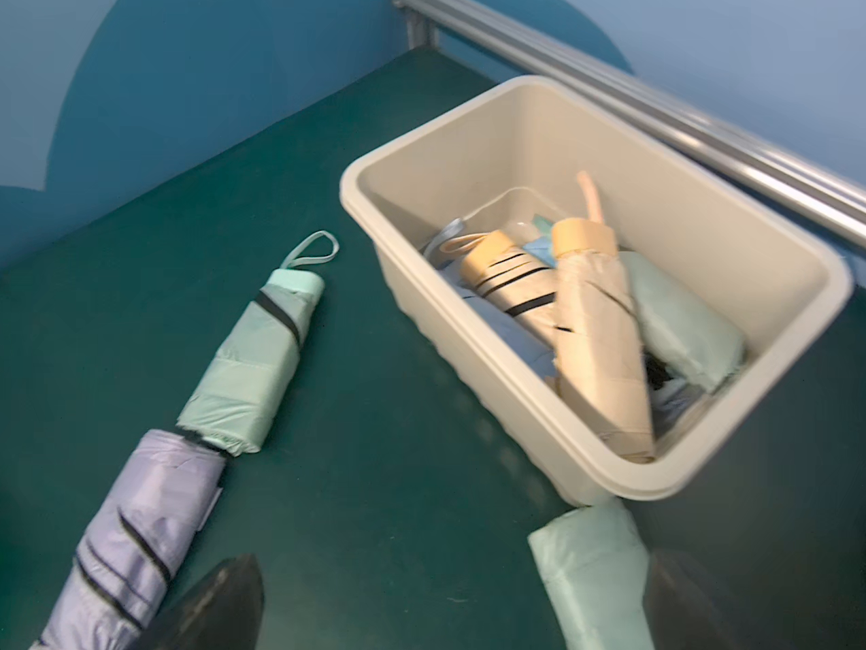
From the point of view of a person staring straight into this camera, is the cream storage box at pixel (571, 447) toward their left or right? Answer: Left
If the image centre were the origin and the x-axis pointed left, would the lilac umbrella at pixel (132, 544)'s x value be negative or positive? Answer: Positive
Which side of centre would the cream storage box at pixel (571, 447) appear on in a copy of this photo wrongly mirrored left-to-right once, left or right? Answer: Left
